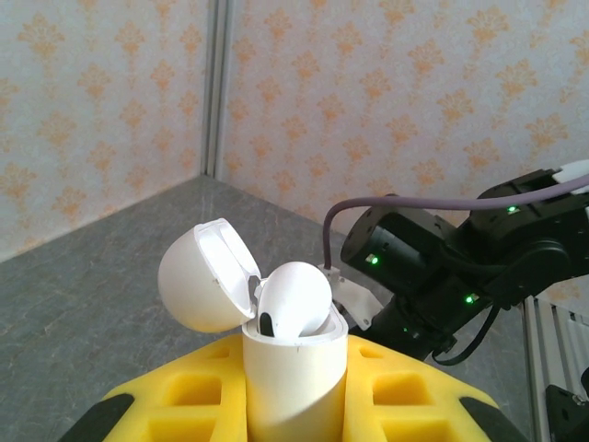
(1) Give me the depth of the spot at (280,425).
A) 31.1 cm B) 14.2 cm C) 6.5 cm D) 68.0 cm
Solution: C
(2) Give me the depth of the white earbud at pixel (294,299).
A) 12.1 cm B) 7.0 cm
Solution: B
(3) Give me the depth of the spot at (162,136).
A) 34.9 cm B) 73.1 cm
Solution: B
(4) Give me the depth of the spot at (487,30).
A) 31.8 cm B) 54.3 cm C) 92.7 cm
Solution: B
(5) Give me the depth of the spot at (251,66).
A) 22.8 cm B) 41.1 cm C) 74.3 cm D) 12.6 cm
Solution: C
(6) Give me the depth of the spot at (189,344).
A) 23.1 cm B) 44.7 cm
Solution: B
